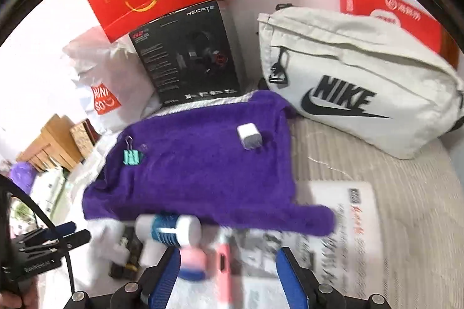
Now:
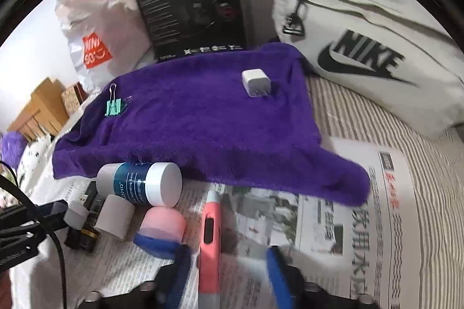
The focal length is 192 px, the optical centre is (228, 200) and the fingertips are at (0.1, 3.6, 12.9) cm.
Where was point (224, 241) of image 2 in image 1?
[233, 268]
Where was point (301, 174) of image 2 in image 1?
[282, 222]
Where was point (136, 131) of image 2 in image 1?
[157, 184]
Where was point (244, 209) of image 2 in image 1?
[245, 245]
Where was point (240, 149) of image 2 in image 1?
[239, 209]
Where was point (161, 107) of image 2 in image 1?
[174, 160]
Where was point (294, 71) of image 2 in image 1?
[279, 124]
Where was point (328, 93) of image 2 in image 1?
[311, 134]
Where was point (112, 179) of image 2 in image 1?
[150, 229]
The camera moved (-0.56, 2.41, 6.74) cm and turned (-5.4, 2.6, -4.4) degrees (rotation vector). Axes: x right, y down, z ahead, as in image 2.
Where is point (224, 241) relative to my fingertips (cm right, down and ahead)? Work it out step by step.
Match in image 1: (233, 268)
Lens distortion: small
Corrected for the turn = (233, 268) rotated by (5.4, -2.6, 4.4) degrees = (220, 248)
Shift in y = 248 - 241 = 7 px, too small to triangulate
Depth by eye ~ 13.6 cm
Right of the camera = (x - centre x) * depth / focal length = (224 - 228) * 13.6 / 192 = -0.3 cm
Down from the camera = (y - centre y) * depth / focal length = (241 - 200) * 13.6 / 192 = 2.9 cm
Offset = (right, down, depth) - fingertips = (-0.3, 2.9, 13.6) - (0.1, 3.6, 12.9) = (-0.4, -0.7, 0.7) cm
Would the fingertips close on that exact spot? maybe
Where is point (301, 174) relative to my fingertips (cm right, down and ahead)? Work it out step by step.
Match in image 1: (282, 222)
Lens distortion: small
Corrected for the turn = (282, 222) rotated by (5.4, -2.6, 4.4) degrees = (271, 207)
Shift in y = 207 - 174 = 33 px
Pixels from centre = 207 - 200 = 7 px
Depth = (focal length * move down - pixels from centre * move ahead) / shift = (192 * 2.41 - 7 * 6.74) / 33 = (462.72 - 47.18) / 33 = 415.54 / 33 = 12.6 cm
Right of the camera ~ 5.0 cm
Down from the camera ~ -1.8 cm
Offset = (right, down, depth) - fingertips = (5.0, -1.8, 12.6) - (0.1, 3.6, 12.9) = (4.9, -5.4, -0.3) cm
Would the fingertips close on that exact spot? no
